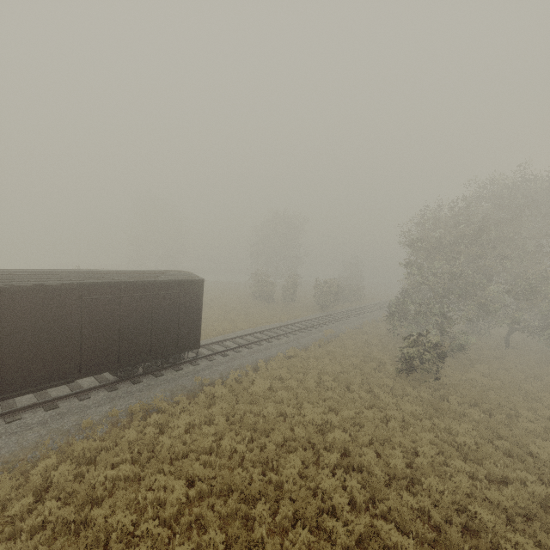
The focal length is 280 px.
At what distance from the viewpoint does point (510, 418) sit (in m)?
13.2

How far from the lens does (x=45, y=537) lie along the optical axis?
20.6 feet

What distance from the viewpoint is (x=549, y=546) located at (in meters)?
7.14

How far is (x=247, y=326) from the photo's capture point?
965 inches

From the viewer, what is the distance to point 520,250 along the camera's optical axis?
20.3 m

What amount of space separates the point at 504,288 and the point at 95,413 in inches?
978

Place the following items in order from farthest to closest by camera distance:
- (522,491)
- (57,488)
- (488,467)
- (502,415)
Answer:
(502,415)
(488,467)
(522,491)
(57,488)

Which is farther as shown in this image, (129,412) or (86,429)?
(129,412)

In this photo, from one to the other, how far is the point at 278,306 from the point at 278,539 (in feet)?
88.8

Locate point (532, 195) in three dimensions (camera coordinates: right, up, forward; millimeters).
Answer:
(20664, 6382, 22078)

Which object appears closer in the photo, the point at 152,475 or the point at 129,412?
the point at 152,475

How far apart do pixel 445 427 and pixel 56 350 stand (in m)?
15.6

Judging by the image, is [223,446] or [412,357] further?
[412,357]

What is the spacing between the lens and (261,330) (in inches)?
858

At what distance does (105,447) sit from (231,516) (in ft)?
16.5

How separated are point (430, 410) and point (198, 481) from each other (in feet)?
34.5

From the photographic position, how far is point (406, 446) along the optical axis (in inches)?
405

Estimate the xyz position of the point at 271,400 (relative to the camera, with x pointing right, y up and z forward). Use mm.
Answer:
(-144, -5971, 13133)

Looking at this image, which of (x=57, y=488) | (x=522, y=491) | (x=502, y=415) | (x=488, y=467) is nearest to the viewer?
(x=57, y=488)

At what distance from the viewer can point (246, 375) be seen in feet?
50.1

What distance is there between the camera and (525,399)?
15.0 m

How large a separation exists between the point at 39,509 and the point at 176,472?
323 centimetres

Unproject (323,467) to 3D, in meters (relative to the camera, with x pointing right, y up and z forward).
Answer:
(1.63, -6.49, 9.25)
